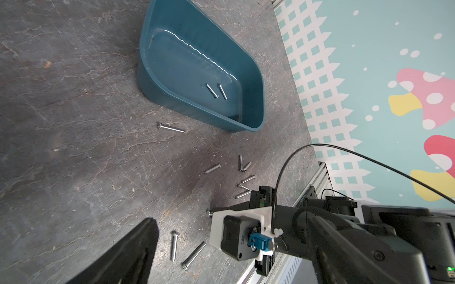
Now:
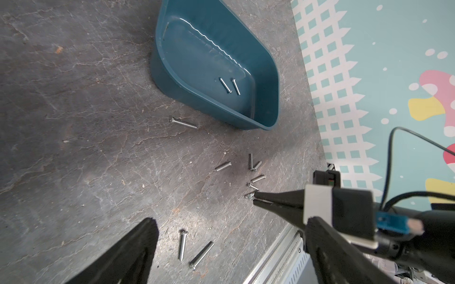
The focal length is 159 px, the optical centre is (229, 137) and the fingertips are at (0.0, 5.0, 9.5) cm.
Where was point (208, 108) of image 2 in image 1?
[195, 113]
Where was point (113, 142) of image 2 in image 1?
[102, 149]
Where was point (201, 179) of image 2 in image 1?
[191, 182]
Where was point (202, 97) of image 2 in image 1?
[188, 103]
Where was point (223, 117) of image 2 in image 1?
[211, 122]
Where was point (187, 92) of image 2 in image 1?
[173, 99]
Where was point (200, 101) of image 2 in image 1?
[187, 107]
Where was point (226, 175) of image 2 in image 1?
[216, 177]
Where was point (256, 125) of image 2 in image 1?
[243, 127]
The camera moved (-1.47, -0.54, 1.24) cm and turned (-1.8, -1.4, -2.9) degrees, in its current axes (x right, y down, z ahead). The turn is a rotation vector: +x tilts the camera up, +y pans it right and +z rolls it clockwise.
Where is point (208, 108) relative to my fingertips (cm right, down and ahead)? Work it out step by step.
In image 1: (195, 113)
Lens distortion: small
Without the rotation = (195, 113) rotated by (1.8, 1.4, 2.9) degrees = (200, 106)
Disparity in x = 200 - 208 = -8 px, too small to triangulate
Depth by eye ≈ 23.0 cm
Right of the camera ≈ -3.0 cm
Down from the camera ≈ -4.0 cm
From the fingertips = (right, down, depth) - fingertips = (-3.0, -4.0, 23.0) - (0.0, 5.0, 9.5) = (-3.0, -9.0, 13.5) cm
Between the fingers? no
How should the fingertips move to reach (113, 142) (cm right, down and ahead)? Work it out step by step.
In image 1: (102, 149)
Lens distortion: small
Without the rotation = (102, 149) rotated by (1.8, 1.4, 2.9) degrees = (108, 138)
Disparity in x = 108 - 113 = -5 px, too small to triangulate
Depth by eye ≈ 18.2 cm
Right of the camera = (x - centre x) * depth / focal length = (113 - 229) * 18.2 / 159 = -13.3 cm
Down from the camera = (y - centre y) * depth / focal length = (142 - 137) * 18.2 / 159 = 0.6 cm
From the fingertips = (right, down, depth) - fingertips = (-13.3, 0.6, 18.2) - (0.0, 5.0, 9.5) = (-13.3, -4.4, 8.7) cm
Between the fingers? no
